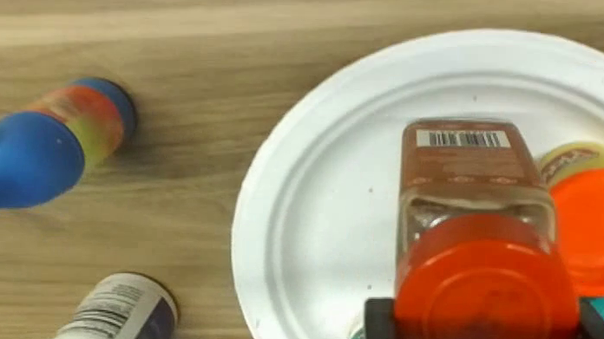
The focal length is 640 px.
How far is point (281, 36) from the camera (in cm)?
26.1
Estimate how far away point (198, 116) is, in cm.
28.2
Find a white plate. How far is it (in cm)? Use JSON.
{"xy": [523, 77], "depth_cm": 24.9}
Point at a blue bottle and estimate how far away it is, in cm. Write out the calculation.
Pixel: (57, 138)
Endpoints: (1, 119), (45, 202)
Size in pixels = sqrt((45 - 1)^2 + (202 - 119)^2) = 94 px
True size ≈ 3.2 cm
Distance from the camera = focal length * true size / size in pixels = 640 * 3.2 / 94 = 21.8 cm
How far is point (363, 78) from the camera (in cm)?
24.6
